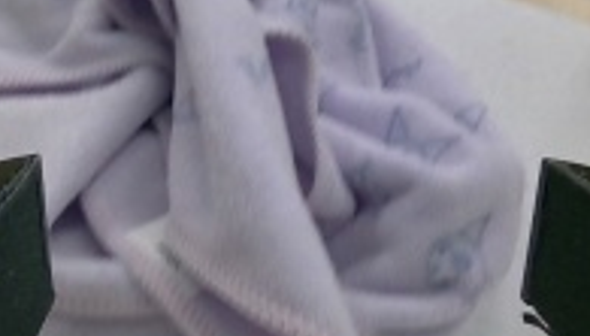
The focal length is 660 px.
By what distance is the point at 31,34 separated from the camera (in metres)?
0.210

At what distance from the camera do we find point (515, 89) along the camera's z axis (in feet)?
1.145

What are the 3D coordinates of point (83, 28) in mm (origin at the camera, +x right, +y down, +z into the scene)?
(-66, -44, 198)

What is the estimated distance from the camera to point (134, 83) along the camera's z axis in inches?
7.60

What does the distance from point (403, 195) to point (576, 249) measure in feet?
0.329

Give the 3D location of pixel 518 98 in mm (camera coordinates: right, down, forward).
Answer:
(111, -35, 343)

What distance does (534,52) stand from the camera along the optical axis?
389 millimetres

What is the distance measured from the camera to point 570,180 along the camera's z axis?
0.093 meters

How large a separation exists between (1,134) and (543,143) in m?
0.234

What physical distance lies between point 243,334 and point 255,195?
32mm

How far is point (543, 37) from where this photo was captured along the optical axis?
0.409 m

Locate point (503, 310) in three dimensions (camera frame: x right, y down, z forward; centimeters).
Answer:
(6.7, 4.7, 22.4)

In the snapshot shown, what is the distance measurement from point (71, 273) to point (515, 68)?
28.3cm

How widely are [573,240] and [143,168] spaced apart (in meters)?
0.127

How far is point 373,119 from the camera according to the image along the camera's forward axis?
0.205m

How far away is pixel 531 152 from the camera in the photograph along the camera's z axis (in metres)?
0.303

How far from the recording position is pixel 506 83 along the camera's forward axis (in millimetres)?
354

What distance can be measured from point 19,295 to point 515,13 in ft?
1.338

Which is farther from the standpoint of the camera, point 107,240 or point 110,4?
point 110,4
